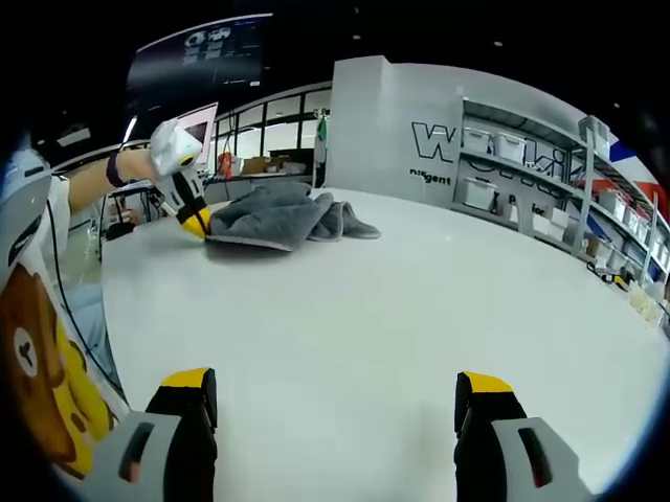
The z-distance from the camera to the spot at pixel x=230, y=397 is 11.4 centimetres.
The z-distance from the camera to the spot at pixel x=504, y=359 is 15.0 centimetres.
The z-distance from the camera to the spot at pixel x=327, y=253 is 34.2 centimetres.
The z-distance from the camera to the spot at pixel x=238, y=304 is 20.7 centimetres.
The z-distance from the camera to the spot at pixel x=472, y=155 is 162.8 centimetres.
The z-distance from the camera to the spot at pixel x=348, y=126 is 249.2 centimetres.
